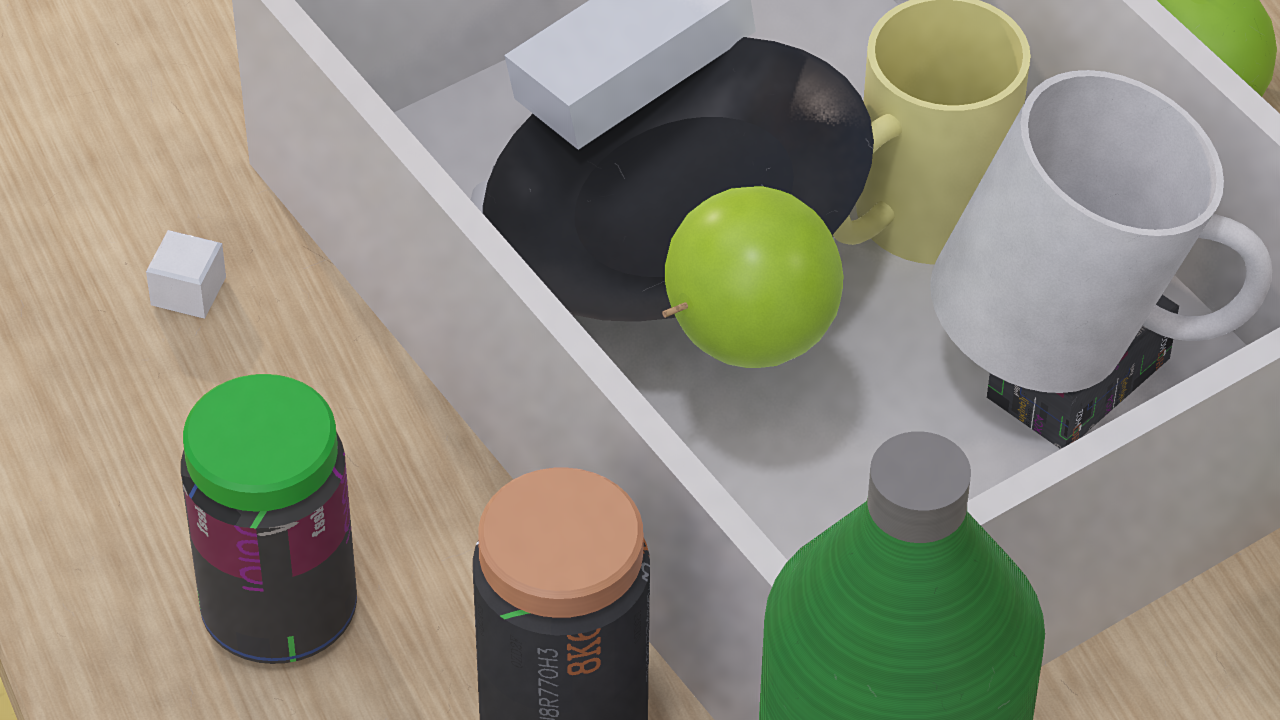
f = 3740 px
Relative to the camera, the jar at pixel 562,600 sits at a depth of 1.29m.
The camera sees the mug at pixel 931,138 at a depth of 1.52m.
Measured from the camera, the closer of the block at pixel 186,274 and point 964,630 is point 964,630.
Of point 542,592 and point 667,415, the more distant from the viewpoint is point 667,415.
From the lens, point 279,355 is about 1.54m away.
